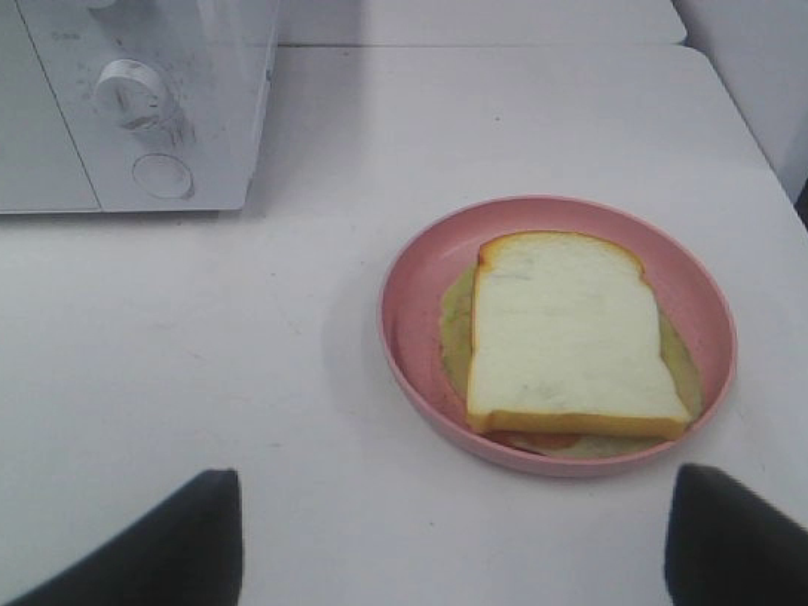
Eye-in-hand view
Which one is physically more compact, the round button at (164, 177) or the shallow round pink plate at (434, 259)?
The round button.
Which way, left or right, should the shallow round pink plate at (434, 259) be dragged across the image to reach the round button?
Left.
